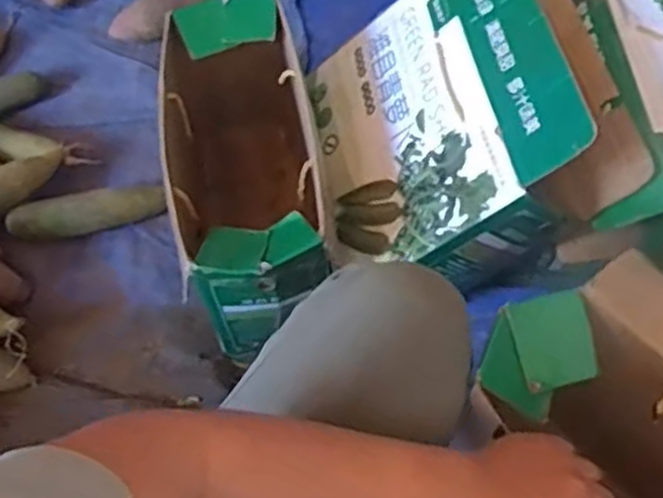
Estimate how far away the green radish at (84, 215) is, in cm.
100.5
